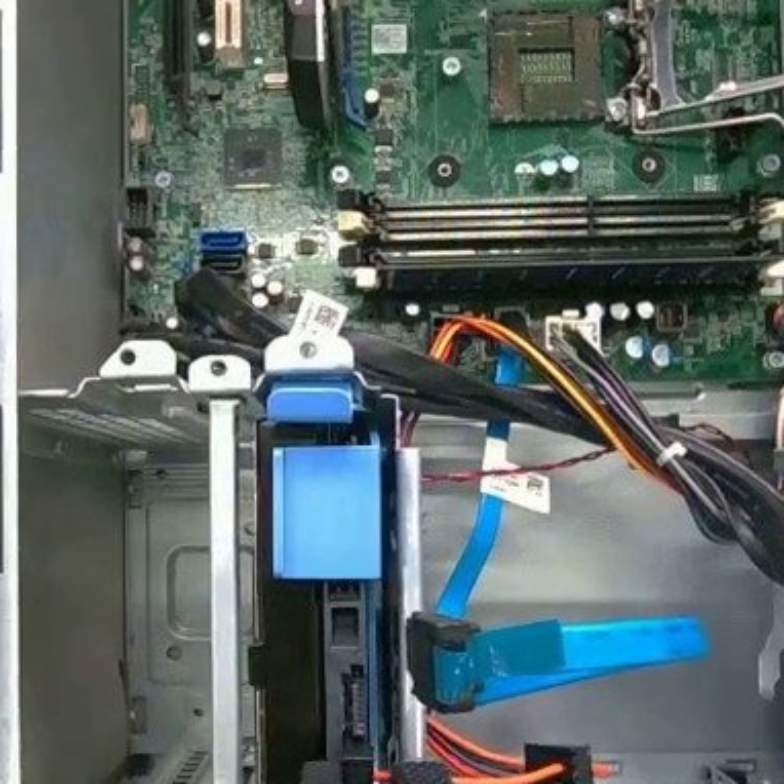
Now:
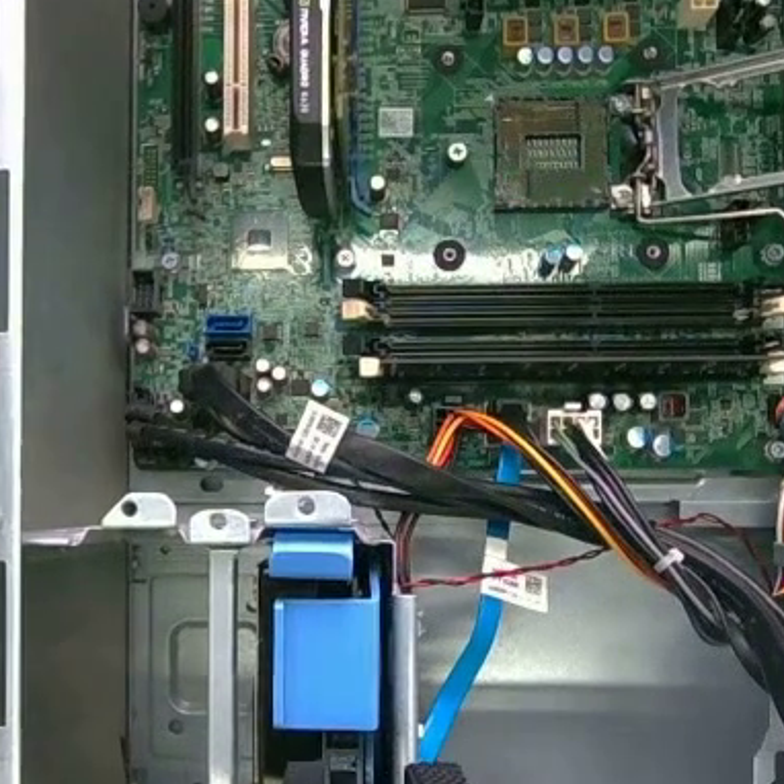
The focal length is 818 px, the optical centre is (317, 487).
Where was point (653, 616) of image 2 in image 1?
[653, 530]
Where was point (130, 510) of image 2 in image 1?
[128, 358]
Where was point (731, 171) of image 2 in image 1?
[726, 81]
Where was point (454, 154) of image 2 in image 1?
[448, 69]
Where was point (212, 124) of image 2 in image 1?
[204, 38]
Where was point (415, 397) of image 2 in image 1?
[412, 309]
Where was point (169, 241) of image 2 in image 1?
[162, 161]
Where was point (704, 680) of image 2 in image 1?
[705, 594]
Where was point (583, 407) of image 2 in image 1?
[581, 314]
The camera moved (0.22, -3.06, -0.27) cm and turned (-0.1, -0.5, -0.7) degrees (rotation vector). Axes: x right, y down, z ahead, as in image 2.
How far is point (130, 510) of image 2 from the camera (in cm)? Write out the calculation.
In image 1: (128, 358)
Lens distortion: small
Corrected for the turn = (128, 358) rotated by (0.1, 0.5, 0.7) degrees = (137, 355)
Shift in y = 355 - 510 = -155 px
Pixels from centre = 355 - 487 = -132 px
Depth = (focal length * move down - pixels from centre * move ahead) / shift = (818 * (-3.06) - (-132) * (-0.27)) / (-155) = (-2503.08 - 35.64) / (-155) = -2538.72 / (-155) = 16.4 cm
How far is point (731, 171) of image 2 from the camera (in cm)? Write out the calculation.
In image 1: (726, 81)
Lens distortion: small
Corrected for the turn = (726, 81) rotated by (0.1, 0.5, 0.7) degrees = (740, 83)
Shift in y = 83 - 171 = -88 px
Pixels from centre = 83 - 487 = -404 px
Depth = (focal length * move down - pixels from centre * move ahead) / shift = (818 * (-3.06) - (-404) * (-0.27)) / (-88) = (-2503.08 - 109.08) / (-88) = -2612.16 / (-88) = 29.7 cm
